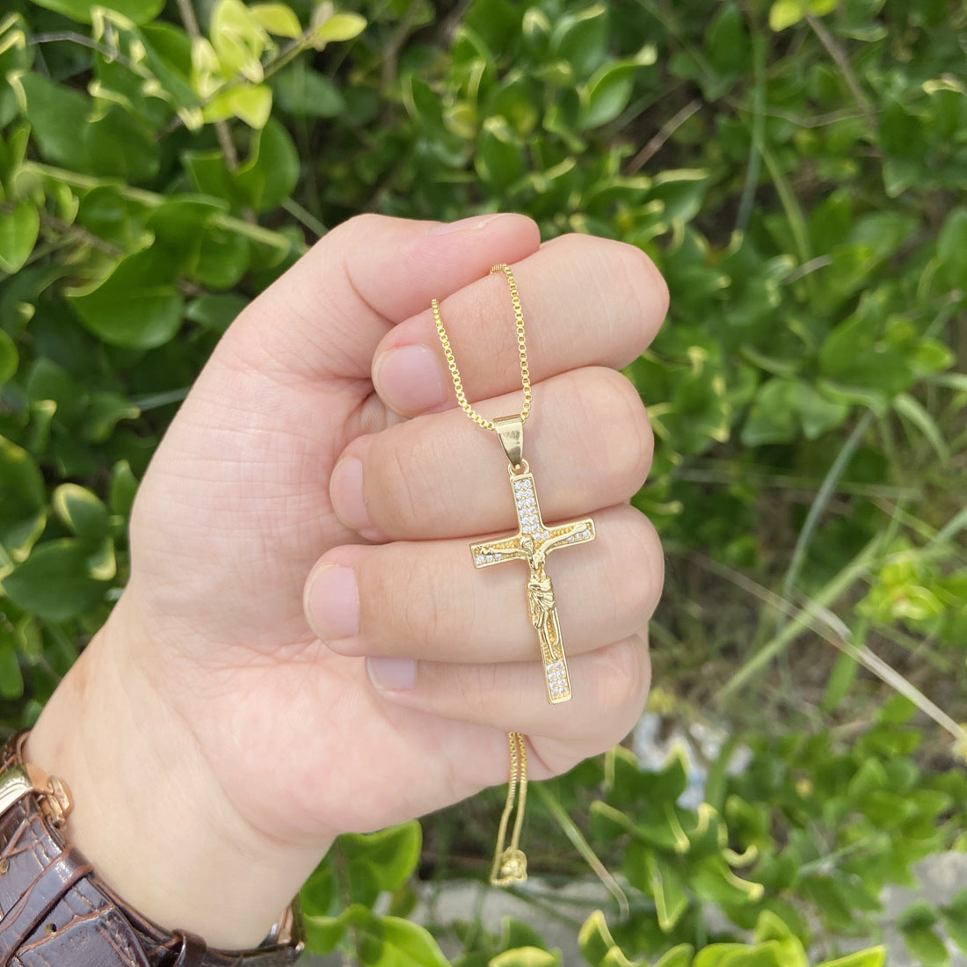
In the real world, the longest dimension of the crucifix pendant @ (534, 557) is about 5 cm.
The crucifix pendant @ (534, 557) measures 2 cm across.
